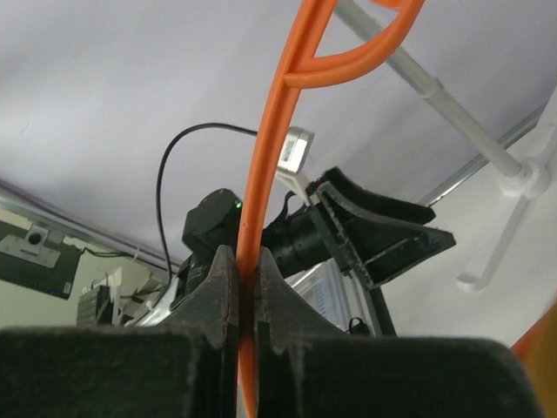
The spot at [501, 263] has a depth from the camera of 56.0cm.
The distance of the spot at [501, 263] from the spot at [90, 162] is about 70.9cm.
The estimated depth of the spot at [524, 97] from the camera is 66.4cm.
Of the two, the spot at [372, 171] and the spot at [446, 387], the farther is the spot at [372, 171].
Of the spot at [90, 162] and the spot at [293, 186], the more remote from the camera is the spot at [90, 162].
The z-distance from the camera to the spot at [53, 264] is 75.1cm.
